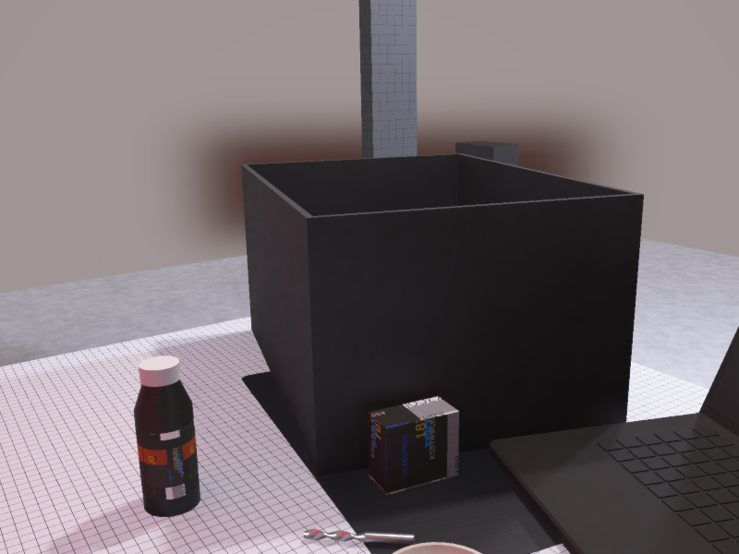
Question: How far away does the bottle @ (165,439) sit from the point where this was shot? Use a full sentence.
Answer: Along the camera's viewing axis, the bottle @ (165,439) is 55.5cm out.

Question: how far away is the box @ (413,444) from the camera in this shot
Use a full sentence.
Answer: Looking through the camera, the box @ (413,444) is about 59.4cm away.

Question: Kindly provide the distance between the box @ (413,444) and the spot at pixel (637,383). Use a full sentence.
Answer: From the box @ (413,444) to the spot at pixel (637,383) it is 32.8cm.

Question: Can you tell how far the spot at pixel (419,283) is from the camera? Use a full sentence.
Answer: The camera depth at the spot at pixel (419,283) is 60.9cm.

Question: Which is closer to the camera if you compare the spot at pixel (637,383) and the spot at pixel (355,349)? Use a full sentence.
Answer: Between the spot at pixel (637,383) and the spot at pixel (355,349), the one closer to the camera is the spot at pixel (355,349).

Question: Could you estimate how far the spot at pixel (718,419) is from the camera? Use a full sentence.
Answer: The estimated depth of the spot at pixel (718,419) from the camera is 68.0cm.

